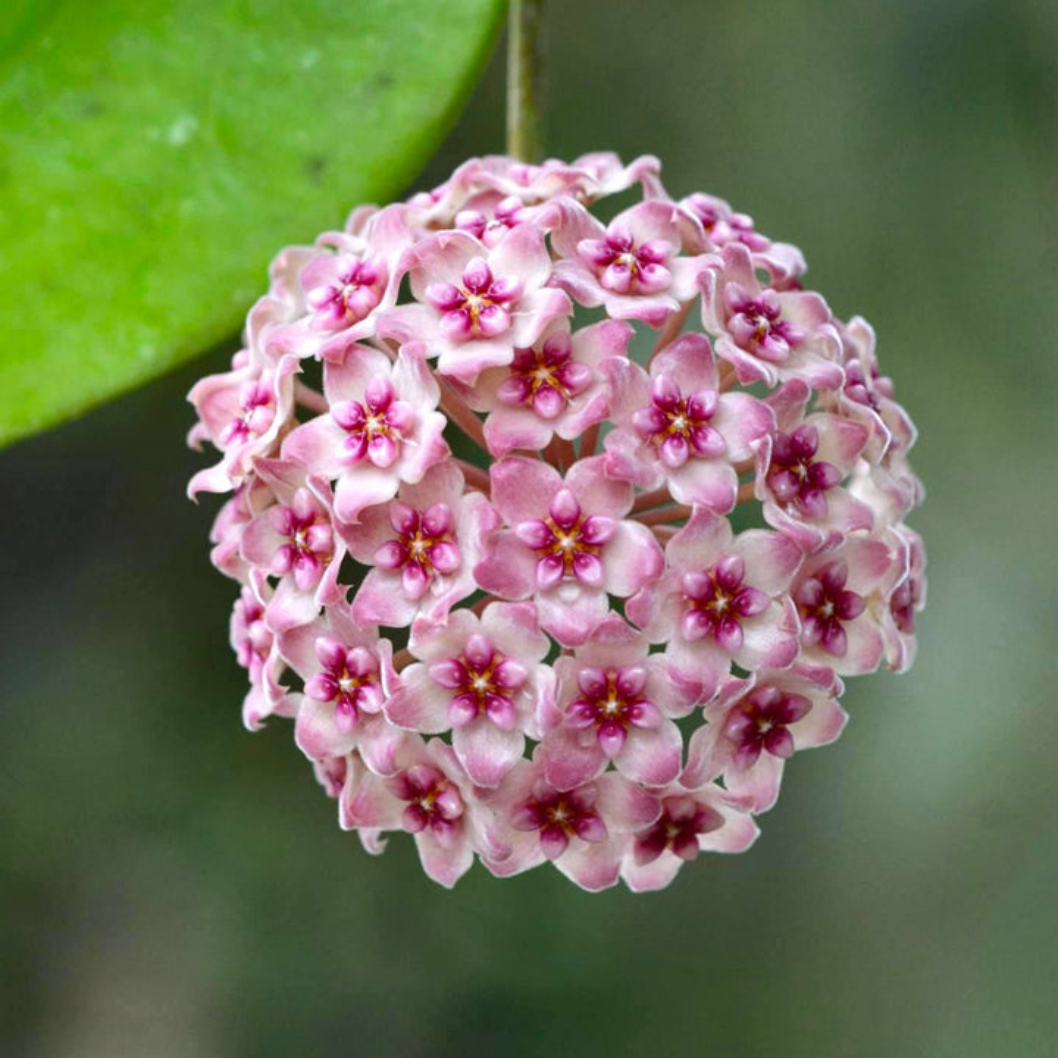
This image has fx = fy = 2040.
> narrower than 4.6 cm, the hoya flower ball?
no
